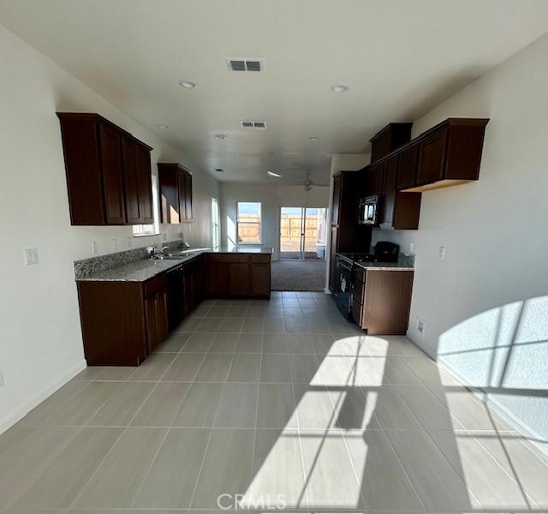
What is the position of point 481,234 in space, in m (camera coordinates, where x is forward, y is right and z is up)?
(2.24, 1.77, 0.19)

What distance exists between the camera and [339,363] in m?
2.75

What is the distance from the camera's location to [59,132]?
7.43 ft

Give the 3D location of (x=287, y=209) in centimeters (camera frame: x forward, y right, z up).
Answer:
(930, 47, 168)

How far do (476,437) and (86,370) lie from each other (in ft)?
10.9

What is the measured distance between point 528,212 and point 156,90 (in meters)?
3.35

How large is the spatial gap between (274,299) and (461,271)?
316 centimetres

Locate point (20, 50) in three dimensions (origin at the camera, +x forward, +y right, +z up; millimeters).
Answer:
(1908, -1846, 1497)

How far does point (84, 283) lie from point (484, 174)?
12.2 ft

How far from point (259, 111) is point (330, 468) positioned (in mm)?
3429

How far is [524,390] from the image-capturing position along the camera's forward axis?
184 centimetres

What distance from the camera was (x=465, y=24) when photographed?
5.57 feet

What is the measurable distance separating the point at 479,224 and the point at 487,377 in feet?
4.20

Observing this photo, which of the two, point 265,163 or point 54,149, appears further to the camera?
point 265,163

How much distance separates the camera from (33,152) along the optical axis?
203 cm

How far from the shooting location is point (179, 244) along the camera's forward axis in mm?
5008

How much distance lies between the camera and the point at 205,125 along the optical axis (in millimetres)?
3633

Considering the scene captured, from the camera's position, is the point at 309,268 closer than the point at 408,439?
No

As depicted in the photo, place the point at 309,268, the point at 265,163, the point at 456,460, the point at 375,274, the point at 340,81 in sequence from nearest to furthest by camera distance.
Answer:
1. the point at 456,460
2. the point at 340,81
3. the point at 375,274
4. the point at 265,163
5. the point at 309,268

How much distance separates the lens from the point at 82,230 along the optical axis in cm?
254

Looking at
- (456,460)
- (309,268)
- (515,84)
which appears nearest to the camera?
(456,460)

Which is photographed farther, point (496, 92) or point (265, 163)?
point (265, 163)

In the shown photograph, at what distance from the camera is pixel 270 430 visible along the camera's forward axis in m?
1.86
